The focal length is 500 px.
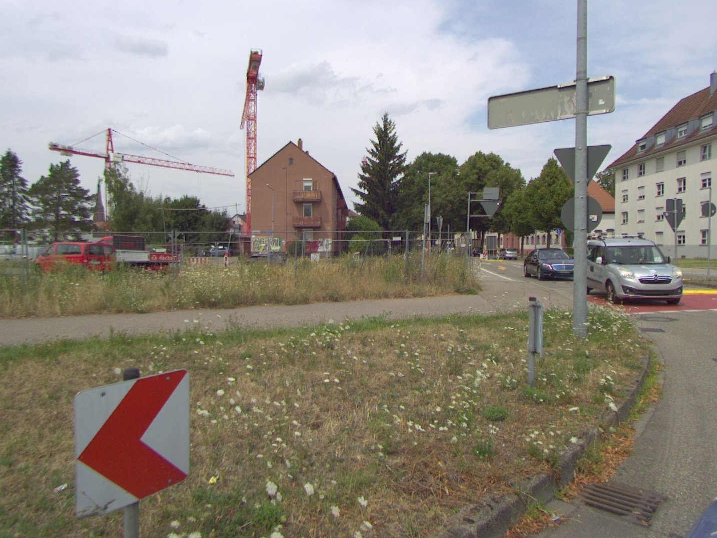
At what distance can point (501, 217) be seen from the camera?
76808 millimetres

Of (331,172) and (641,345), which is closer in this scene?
(641,345)

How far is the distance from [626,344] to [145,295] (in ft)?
34.5

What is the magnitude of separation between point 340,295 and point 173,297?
174 inches

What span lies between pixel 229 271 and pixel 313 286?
284 cm

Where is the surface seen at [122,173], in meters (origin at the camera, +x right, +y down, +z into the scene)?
(-33.15, -12.91, 67.84)

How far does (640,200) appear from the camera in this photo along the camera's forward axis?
62.2 m

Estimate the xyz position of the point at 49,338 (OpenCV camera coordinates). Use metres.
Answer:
(-5.35, 1.15, 8.37)

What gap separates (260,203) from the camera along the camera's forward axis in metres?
55.8

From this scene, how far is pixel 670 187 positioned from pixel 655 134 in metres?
7.36

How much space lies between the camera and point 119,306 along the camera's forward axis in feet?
37.8

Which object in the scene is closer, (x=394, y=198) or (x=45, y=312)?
(x=45, y=312)

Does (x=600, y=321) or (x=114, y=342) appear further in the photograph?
(x=600, y=321)

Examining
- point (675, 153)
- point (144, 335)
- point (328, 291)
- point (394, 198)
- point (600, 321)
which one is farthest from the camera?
point (394, 198)

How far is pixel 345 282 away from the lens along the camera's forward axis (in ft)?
47.5

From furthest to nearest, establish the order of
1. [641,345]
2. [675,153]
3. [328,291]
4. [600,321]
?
1. [675,153]
2. [328,291]
3. [600,321]
4. [641,345]

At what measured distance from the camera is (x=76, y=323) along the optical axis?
9.82 m

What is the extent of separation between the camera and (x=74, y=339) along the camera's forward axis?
760cm

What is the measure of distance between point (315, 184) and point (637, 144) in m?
41.8

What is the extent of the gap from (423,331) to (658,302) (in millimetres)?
9213

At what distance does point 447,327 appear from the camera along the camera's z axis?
903cm

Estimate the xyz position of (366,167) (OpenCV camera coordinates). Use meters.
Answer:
(1.02, -13.07, 65.99)

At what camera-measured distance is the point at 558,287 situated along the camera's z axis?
19179 millimetres
